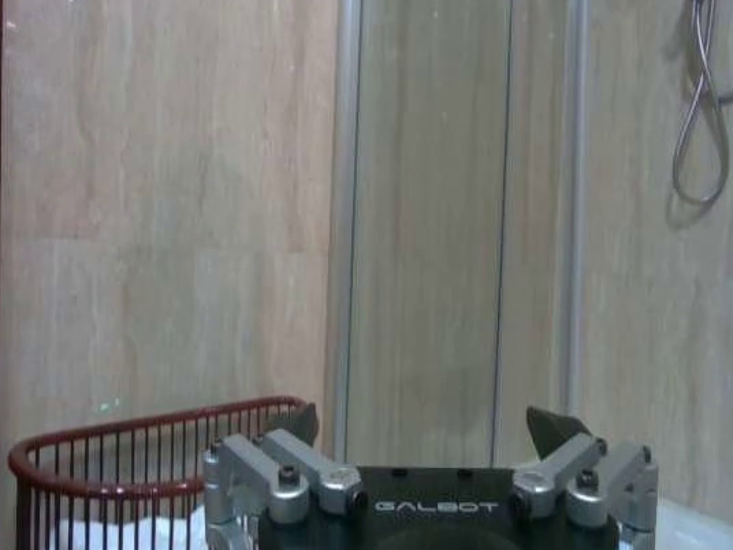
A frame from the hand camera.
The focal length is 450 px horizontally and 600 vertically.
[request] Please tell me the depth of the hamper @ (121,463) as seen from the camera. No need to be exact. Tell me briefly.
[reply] Roughly 0.69 metres from the viewpoint.
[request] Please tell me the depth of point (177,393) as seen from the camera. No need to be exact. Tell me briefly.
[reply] Roughly 0.74 metres from the viewpoint.
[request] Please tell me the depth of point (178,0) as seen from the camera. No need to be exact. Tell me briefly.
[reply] Roughly 0.73 metres from the viewpoint.
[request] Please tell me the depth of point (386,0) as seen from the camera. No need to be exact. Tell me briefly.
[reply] Roughly 0.93 metres from the viewpoint.
